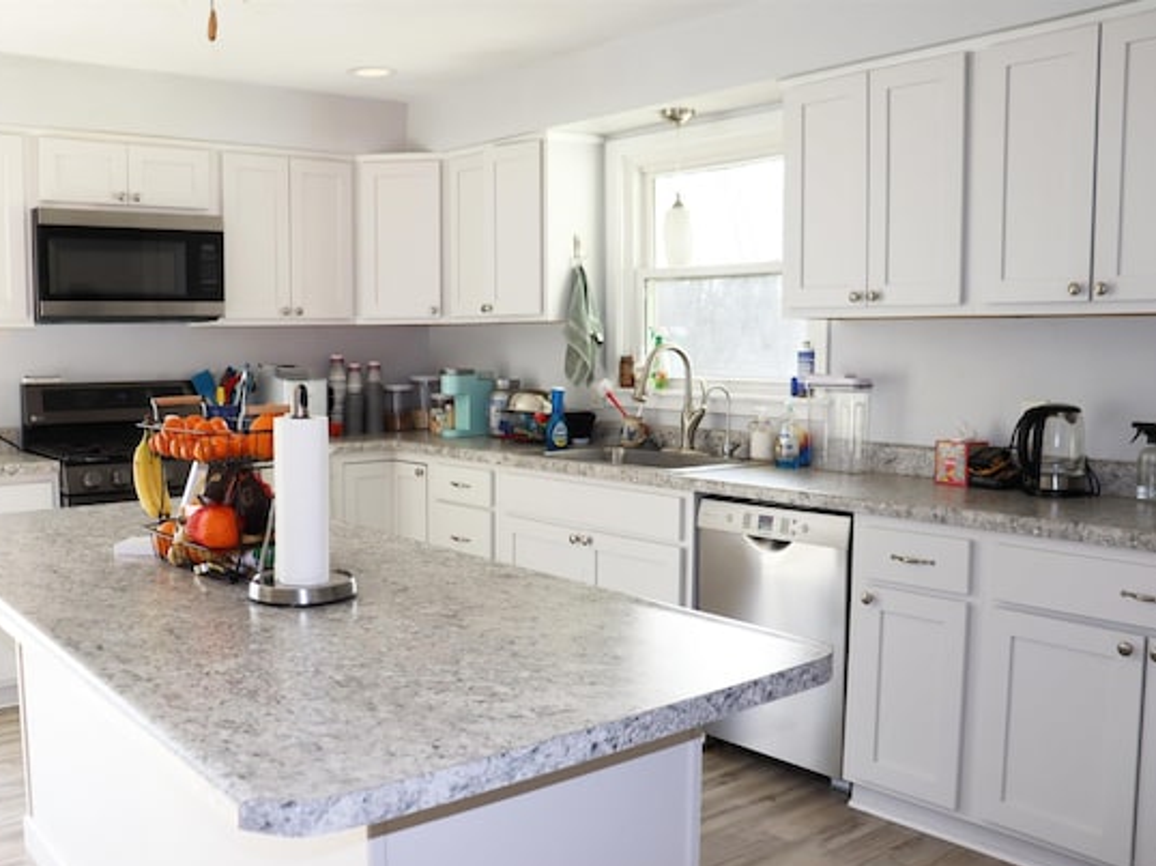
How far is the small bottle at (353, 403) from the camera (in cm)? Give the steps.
Edge pixels: (354, 362), (354, 436)
True size ≈ 33.9 cm
Size in pixels = 436 - 362 = 74 px
Focal length ≈ 1160 px
Depth = focal length * true size / size in pixels = 1160 * 33.9 / 74 = 531.4 cm
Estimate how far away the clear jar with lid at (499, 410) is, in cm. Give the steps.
Edge pixels: (506, 377), (491, 435)
True size ≈ 26.2 cm
Size in pixels = sqrt((506 - 491)^2 + (435 - 377)^2) = 60 px
Depth = focal length * true size / size in pixels = 1160 * 26.2 / 60 = 506.5 cm
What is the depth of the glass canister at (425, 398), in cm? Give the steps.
Edge pixels: (424, 374), (426, 430)
True size ≈ 27.0 cm
Size in pixels = sqrt((426 - 424)^2 + (430 - 374)^2) = 56 px
Depth = focal length * true size / size in pixels = 1160 * 27.0 / 56 = 559.3 cm
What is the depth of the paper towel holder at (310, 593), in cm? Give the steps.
Edge pixels: (248, 585), (357, 585)
True size ≈ 18.7 cm
Size in pixels = 357 - 248 = 109 px
Depth = focal length * true size / size in pixels = 1160 * 18.7 / 109 = 199.0 cm
